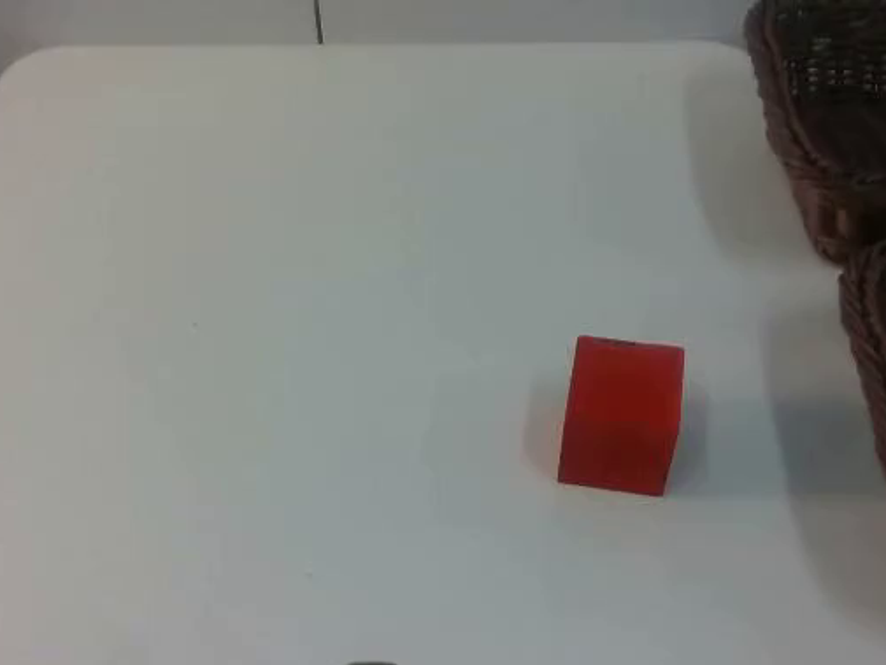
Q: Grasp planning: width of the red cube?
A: 48 mm
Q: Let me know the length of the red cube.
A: 68 mm
